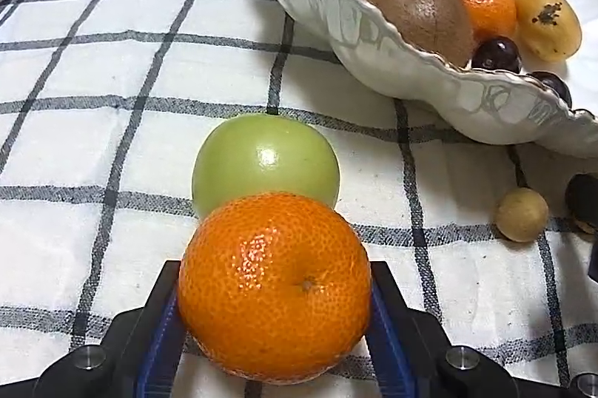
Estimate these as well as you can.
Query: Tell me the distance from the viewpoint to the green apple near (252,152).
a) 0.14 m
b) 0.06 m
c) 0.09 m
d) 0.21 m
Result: a
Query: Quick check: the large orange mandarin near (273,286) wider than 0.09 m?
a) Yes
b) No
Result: b
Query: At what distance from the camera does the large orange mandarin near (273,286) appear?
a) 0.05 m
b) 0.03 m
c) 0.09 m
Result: c
